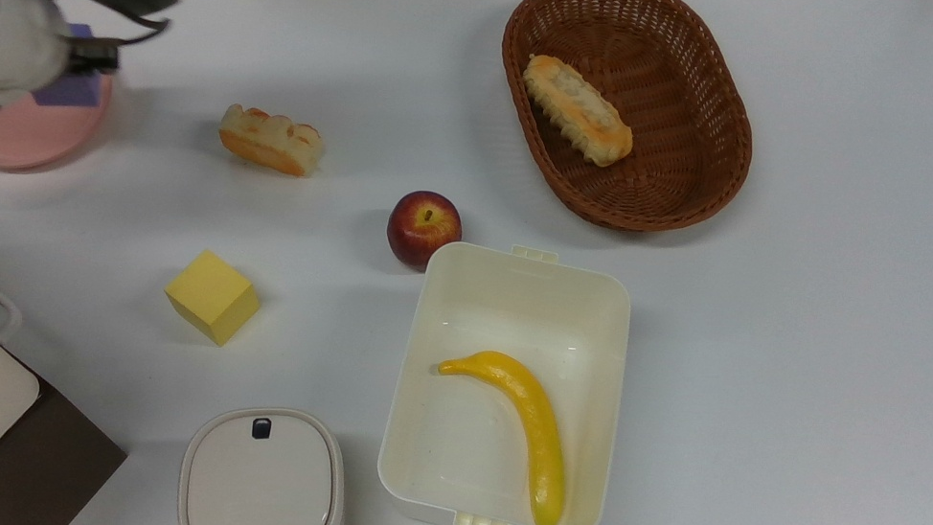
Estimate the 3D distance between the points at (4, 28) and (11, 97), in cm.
14.6
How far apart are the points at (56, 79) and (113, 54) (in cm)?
6.4
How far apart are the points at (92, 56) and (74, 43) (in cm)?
3.3
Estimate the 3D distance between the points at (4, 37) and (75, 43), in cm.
21.0
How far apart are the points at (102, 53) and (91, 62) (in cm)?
5.5
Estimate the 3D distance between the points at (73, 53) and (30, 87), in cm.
7.6
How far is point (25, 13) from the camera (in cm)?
55.5
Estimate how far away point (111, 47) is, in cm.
76.9
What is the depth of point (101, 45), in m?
0.777
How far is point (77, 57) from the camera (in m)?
0.746
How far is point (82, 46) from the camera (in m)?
0.765
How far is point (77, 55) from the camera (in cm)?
74.4
